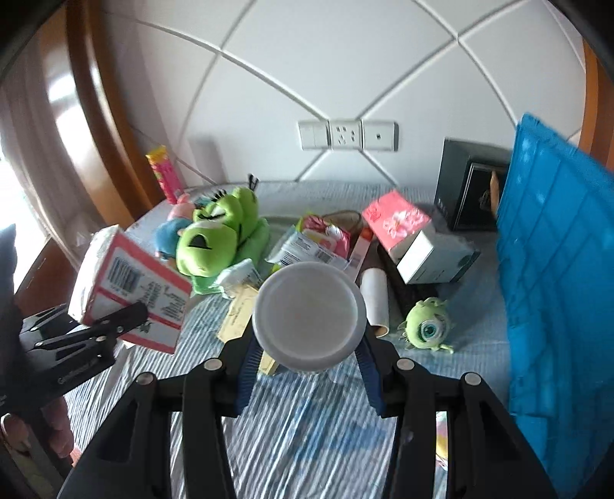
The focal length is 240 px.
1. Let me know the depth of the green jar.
I don't see a green jar.
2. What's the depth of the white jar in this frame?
91 mm
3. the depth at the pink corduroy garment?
I'd need a view that shows the pink corduroy garment, and this one doesn't.
